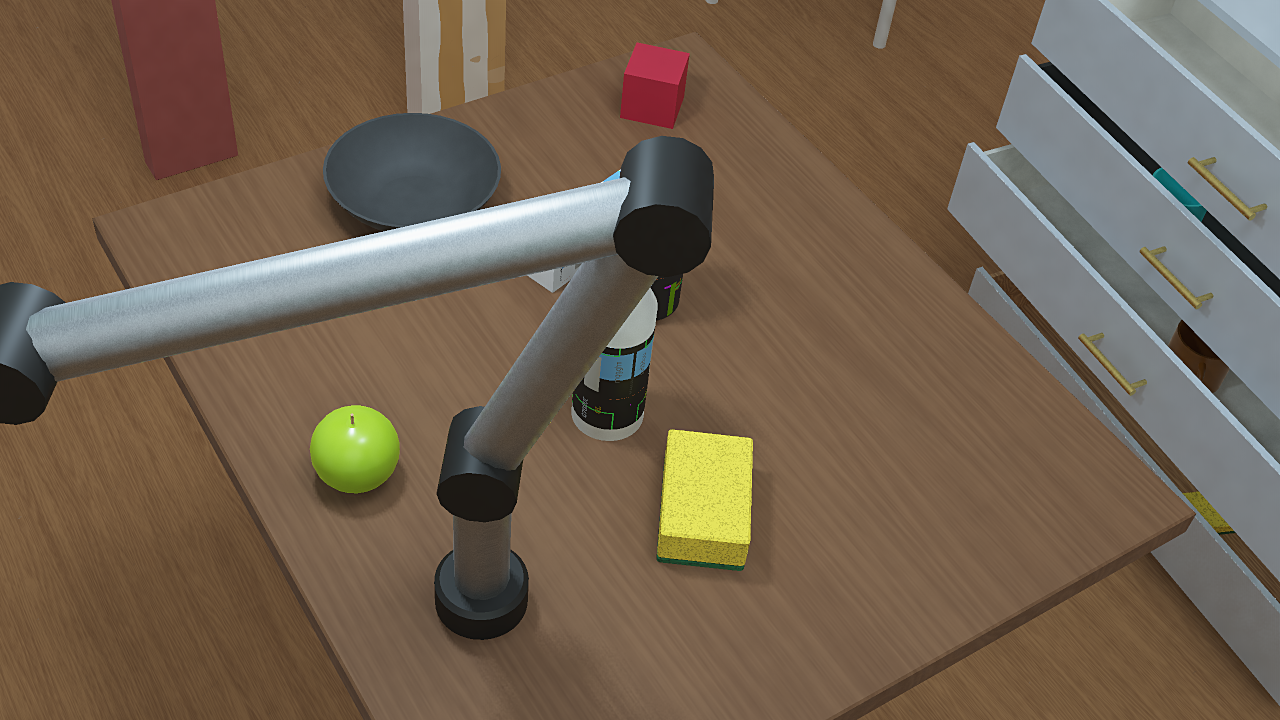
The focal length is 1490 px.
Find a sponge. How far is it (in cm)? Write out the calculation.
Pixel: (706, 500)
Edge pixels: (701, 566), (712, 434)
Apparent span = √((712 - 701)² + (566 - 434)²) = 132 px
Real span ≈ 11.2 cm
Distance = focal length · real span / apparent span = 1490 · 11.2 / 132 = 126.4 cm
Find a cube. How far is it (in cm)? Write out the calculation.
Pixel: (654, 85)
Edge pixels: (646, 123), (661, 47)
Apparent span = √((661 - 646)² + (123 - 47)²) = 77 px
Real span ≈ 8.0 cm
Distance = focal length · real span / apparent span = 1490 · 8.0 / 77 = 154.8 cm
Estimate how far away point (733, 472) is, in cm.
119.6
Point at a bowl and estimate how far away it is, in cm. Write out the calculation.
Pixel: (410, 170)
Edge pixels: (326, 186), (494, 148)
Apparent span = √((494 - 326)² + (186 - 148)²) = 172 px
Real span ≈ 16.5 cm
Distance = focal length · real span / apparent span = 1490 · 16.5 / 172 = 142.9 cm
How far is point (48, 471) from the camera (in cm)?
227.1
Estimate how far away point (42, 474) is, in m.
2.266
